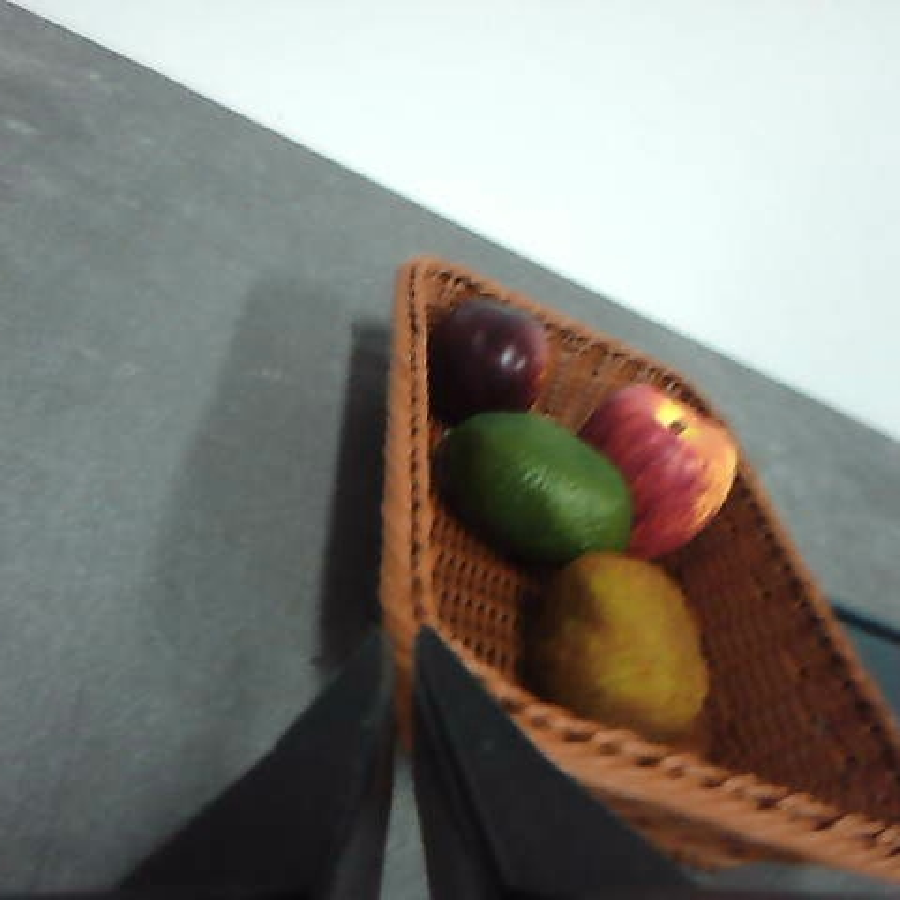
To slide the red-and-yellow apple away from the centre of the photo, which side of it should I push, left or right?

left

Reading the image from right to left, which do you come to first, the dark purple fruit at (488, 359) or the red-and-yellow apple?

the red-and-yellow apple

